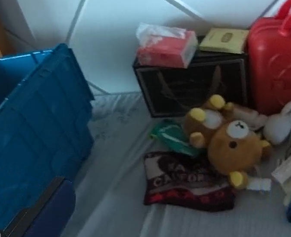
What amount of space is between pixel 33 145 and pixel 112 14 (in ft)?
1.400

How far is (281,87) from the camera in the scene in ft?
1.702

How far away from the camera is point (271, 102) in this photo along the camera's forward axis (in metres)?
0.557

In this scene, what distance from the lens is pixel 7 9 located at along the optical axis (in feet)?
2.566

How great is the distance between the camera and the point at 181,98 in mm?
668

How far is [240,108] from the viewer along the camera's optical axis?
0.607 meters

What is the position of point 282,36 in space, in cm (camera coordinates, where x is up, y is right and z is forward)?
(16.5, 27.3, 46.4)

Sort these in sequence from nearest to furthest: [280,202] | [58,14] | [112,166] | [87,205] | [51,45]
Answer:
[280,202] < [87,205] < [112,166] < [58,14] < [51,45]

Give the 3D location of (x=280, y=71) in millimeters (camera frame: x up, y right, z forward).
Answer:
(97, 281, 496)

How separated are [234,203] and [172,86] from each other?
31.4 centimetres

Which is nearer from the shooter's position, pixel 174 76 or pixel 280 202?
pixel 280 202

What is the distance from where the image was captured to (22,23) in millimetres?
811

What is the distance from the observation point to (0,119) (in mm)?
426

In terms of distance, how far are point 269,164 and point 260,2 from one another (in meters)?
0.391

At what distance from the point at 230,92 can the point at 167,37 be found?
0.671 feet

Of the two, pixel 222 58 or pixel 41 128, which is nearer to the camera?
pixel 41 128

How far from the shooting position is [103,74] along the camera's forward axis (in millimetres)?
875

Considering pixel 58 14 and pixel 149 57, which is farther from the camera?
pixel 58 14

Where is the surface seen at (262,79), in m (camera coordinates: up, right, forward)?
(0.083, 0.253, 0.531)

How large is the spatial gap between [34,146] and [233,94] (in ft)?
1.539

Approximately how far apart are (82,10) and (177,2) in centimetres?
28.4

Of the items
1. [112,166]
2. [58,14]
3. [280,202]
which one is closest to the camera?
[280,202]

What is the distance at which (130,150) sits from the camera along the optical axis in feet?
2.270
